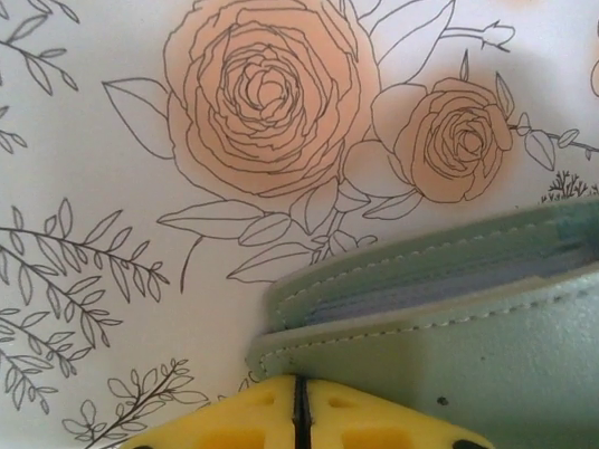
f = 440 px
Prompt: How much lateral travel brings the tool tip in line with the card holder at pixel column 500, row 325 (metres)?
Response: About 0.03 m right.

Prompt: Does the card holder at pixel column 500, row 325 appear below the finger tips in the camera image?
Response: No.

